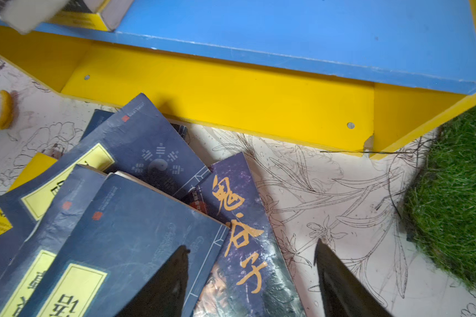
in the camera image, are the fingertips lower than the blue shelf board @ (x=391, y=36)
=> Yes.
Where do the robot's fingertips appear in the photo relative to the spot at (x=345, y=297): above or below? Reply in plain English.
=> In the photo, the robot's fingertips are above the spot at (x=345, y=297).
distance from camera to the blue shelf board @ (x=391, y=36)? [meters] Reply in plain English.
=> It's 0.136 m away.
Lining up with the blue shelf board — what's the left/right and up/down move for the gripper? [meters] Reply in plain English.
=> Just 0.101 m right and 0.097 m up.
